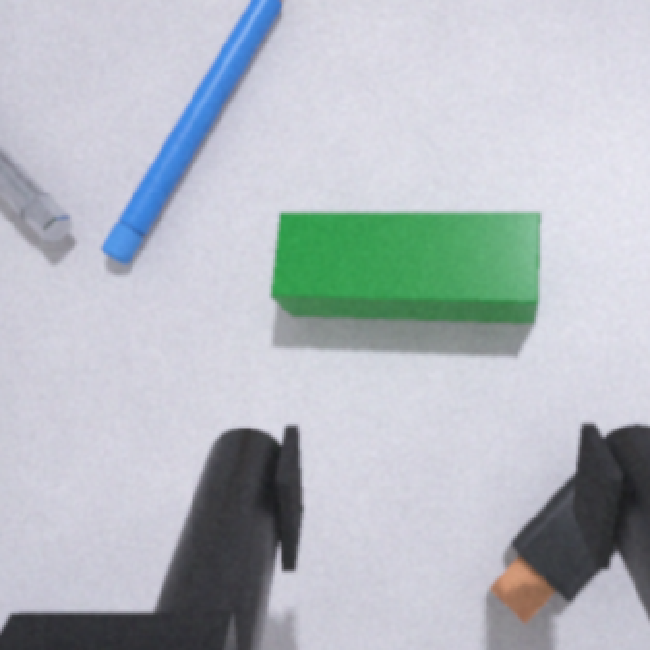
(1) distance camera the pen at (194, 122)
Solution: Approx. 209 millimeters.
(2) depth check: the spot at (585, 14) vs the block at (409, 265), which is farther
Solution: The spot at (585, 14).
(3) Tell me which of the plug at (546, 558) and the spot at (583, 26) is more distant from the lens.
Solution: The spot at (583, 26).
(4) How far off is the spot at (151, 370) from the plug at (546, 558)?
Solution: Approx. 110 millimeters.
